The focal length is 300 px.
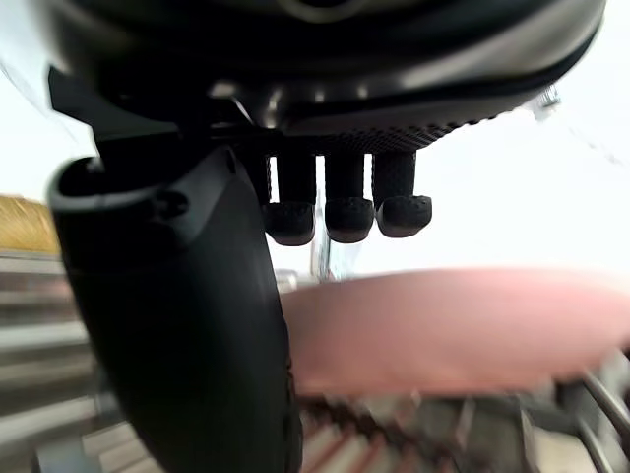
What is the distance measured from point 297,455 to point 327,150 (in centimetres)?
9.4

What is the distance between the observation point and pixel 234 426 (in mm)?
62

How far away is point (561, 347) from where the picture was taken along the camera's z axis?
0.455 ft

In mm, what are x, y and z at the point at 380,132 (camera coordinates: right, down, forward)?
(14, -26, 71)

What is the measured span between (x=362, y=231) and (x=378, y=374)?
0.227ft

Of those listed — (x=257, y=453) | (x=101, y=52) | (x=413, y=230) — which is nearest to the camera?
(x=101, y=52)

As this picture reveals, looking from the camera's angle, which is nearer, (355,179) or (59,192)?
(59,192)

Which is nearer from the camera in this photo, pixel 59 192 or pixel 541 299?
pixel 59 192

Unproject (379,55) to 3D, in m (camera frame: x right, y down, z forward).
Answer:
(0.009, -0.028, 0.045)

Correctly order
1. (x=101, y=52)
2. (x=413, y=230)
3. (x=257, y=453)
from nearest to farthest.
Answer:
(x=101, y=52), (x=257, y=453), (x=413, y=230)

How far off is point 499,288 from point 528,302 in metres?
0.015

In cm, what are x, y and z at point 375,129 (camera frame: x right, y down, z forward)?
(1.2, -2.5, 6.7)

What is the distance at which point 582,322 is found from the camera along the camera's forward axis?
0.450ft

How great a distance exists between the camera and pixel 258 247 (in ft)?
0.220

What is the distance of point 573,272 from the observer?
0.449ft

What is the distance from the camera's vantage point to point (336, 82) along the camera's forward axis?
50mm

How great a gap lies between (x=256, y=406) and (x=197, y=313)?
0.029 m

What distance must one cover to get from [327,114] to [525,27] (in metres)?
0.033

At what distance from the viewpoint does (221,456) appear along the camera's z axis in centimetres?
6.1

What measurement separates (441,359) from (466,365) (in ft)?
0.040

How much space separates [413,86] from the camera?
1.99 inches

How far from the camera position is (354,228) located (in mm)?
126

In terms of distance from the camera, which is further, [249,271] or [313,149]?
[313,149]
